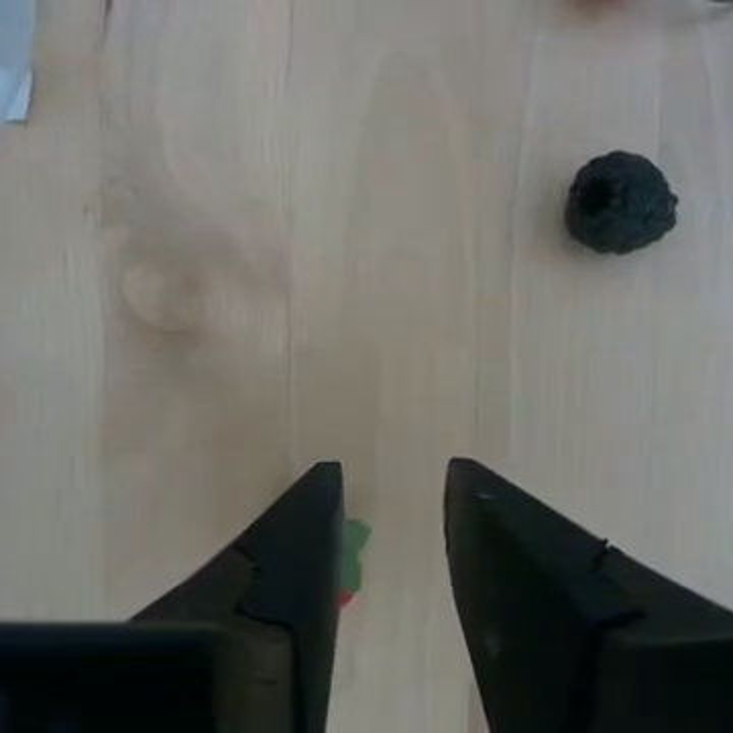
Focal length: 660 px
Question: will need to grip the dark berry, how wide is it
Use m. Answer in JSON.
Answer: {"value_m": 0.025}

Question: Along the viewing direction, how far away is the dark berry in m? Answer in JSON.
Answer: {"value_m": 0.156}

